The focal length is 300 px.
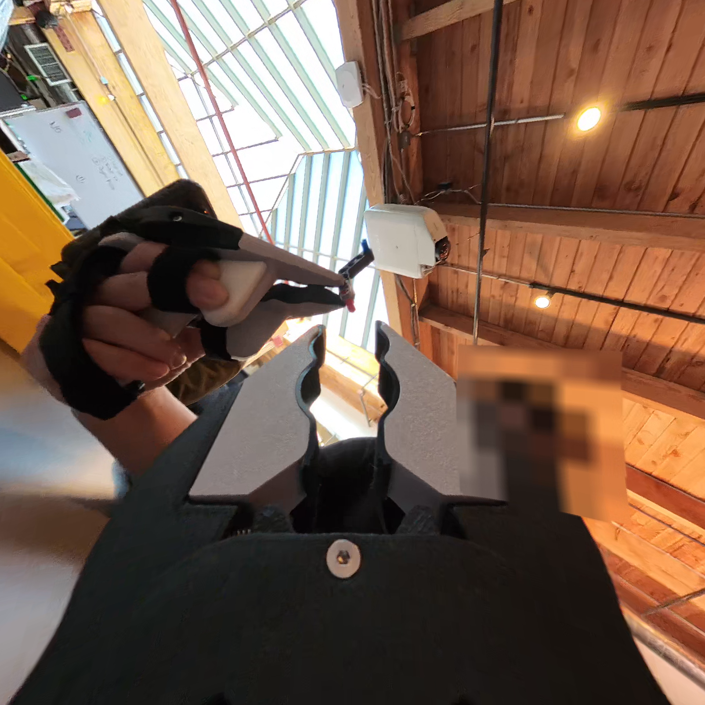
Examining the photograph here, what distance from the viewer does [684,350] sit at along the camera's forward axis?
7.221 ft

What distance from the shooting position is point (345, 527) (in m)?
0.418

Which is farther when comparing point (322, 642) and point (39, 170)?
point (39, 170)

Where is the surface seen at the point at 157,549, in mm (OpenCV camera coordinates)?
(-36, 37, 55)

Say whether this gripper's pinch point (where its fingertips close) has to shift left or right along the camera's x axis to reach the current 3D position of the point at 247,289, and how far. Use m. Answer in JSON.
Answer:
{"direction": "left", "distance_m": 0.058}

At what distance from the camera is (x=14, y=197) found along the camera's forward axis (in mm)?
257

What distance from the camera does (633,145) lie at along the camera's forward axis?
1.796 metres

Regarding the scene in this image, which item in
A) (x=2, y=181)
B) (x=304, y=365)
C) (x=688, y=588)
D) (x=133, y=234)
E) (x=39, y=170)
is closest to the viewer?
(x=304, y=365)

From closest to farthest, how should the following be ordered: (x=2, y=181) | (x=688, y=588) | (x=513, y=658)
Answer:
(x=513, y=658) → (x=2, y=181) → (x=688, y=588)

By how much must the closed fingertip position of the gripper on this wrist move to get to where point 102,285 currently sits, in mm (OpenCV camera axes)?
(-138, -23, 12)

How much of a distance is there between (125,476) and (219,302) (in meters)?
0.285

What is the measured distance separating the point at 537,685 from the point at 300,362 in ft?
0.289

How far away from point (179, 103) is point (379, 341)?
6.807 metres

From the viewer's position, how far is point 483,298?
3219 mm

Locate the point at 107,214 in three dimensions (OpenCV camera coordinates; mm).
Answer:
(-2395, -1351, 2890)

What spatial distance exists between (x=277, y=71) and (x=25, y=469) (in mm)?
6278

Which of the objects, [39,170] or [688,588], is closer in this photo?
[39,170]

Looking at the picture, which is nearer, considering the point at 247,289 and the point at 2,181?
the point at 247,289

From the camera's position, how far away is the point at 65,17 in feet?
13.972

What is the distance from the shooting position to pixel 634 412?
104.44 inches

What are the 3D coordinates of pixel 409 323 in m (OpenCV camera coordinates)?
(0.717, -0.367, 3.716)

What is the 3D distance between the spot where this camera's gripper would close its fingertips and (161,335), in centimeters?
11.0

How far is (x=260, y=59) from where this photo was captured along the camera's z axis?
4.643 meters

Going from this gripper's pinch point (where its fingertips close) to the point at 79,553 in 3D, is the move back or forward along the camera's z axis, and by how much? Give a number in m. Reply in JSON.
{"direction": "forward", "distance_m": 0.035}

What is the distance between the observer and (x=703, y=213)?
1749 millimetres

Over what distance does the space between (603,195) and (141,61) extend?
20.443 ft

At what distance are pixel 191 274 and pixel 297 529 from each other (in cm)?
38.2
